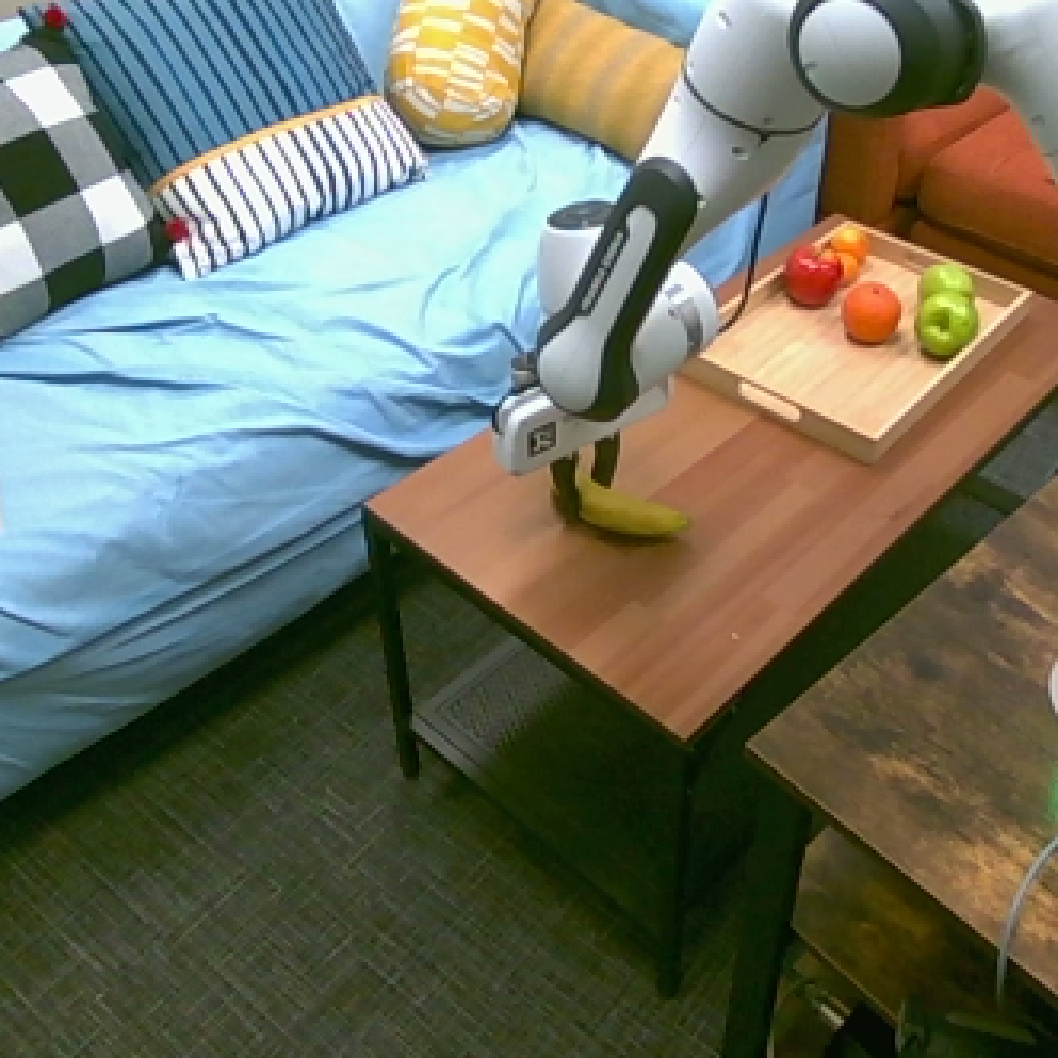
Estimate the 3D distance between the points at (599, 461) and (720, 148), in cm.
45.8
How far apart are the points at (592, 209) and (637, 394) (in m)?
0.194
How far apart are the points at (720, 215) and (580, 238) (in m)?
0.182
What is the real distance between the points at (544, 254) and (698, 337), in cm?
15.7
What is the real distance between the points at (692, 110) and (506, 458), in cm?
41.6
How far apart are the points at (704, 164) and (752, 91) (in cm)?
6.7
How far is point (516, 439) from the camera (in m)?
1.196
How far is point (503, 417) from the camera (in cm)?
119.2
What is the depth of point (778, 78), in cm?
90.3
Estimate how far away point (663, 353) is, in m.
1.068
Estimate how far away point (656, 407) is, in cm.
130.1
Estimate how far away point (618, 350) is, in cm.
102.7
